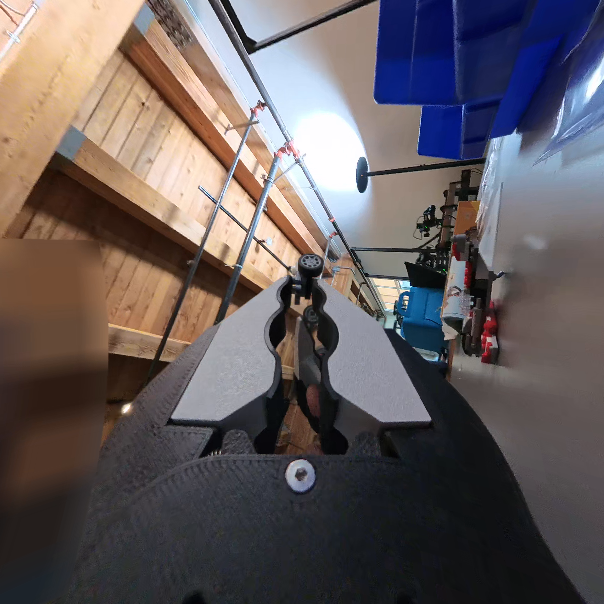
**Question:** What's the depth to the spot at pixel (348, 67)? Answer in a sentence.
**Answer:** The spot at pixel (348, 67) sits about 2.35 m away.

**Question:** What's the depth to the spot at pixel (171, 371)? Answer in a sentence.
**Answer:** The spot at pixel (171, 371) sits about 0.08 m away.

**Question:** What's the depth to the spot at pixel (561, 400)? Answer in a sentence.
**Answer:** The spot at pixel (561, 400) sits about 0.09 m away.

**Question:** What's the depth to the spot at pixel (70, 172)? Answer in a sentence.
**Answer:** The spot at pixel (70, 172) sits about 1.88 m away.

